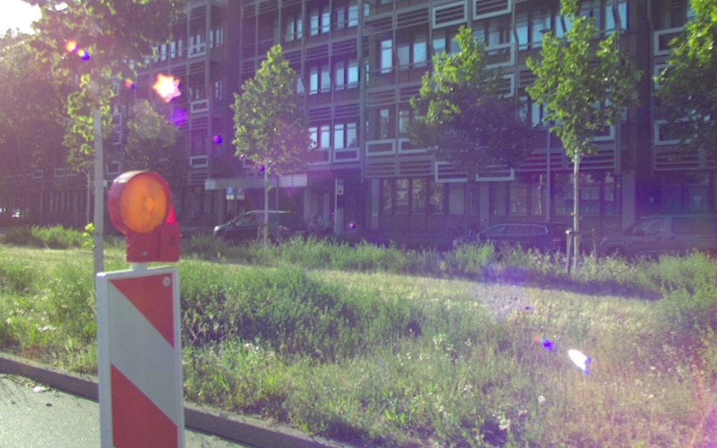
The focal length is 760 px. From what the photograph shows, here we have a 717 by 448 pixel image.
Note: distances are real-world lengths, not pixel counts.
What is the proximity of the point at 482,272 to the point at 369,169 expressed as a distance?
2962 cm

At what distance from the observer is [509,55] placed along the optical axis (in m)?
38.8

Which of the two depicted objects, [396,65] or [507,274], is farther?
[396,65]

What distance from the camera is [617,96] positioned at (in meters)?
17.0

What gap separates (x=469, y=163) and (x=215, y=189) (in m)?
22.7

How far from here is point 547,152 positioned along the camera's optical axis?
36248mm

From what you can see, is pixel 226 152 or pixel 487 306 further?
pixel 226 152

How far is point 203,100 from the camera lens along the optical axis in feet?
179

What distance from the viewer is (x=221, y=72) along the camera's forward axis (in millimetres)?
54736

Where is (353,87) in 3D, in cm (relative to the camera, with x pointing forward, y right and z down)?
(4944, -41, -866)

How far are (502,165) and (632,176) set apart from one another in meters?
6.00

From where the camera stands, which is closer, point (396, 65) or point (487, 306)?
point (487, 306)

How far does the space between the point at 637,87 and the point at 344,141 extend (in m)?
34.3

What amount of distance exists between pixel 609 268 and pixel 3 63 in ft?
182

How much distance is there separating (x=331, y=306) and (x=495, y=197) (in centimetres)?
3231

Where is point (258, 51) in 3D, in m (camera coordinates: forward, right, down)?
(55.91, -7.50, -12.56)

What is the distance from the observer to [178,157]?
48.5 metres

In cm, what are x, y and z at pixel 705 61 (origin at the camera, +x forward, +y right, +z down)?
(2490, 1104, -507)

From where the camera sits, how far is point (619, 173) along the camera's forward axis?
3399 cm

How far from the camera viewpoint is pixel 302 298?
8.92 meters

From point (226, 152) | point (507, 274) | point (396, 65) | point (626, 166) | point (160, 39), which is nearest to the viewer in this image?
point (160, 39)

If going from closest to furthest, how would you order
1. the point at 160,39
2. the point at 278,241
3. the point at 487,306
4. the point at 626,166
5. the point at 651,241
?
the point at 160,39 → the point at 487,306 → the point at 651,241 → the point at 278,241 → the point at 626,166

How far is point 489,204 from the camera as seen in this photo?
39733 mm
